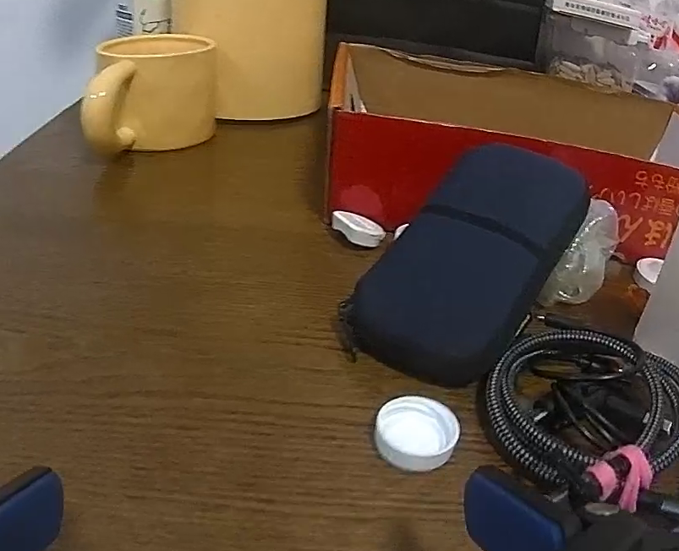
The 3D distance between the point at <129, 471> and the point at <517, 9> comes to 23.6 in.
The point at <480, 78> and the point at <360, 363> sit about 14.5 in from each other.
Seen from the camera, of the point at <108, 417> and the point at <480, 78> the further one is the point at <480, 78>.
